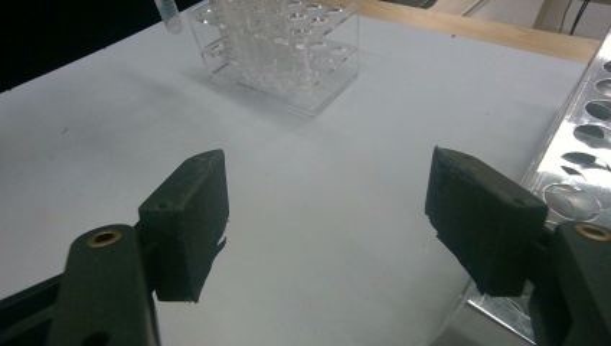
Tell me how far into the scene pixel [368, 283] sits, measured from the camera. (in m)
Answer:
0.188 m.
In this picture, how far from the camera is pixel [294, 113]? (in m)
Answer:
0.303 m.
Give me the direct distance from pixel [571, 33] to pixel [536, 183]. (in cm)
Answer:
143.9 cm.
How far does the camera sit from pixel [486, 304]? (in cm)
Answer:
10.4 cm.
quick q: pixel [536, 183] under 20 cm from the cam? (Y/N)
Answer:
Y.
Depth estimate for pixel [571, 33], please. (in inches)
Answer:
45.2 in.
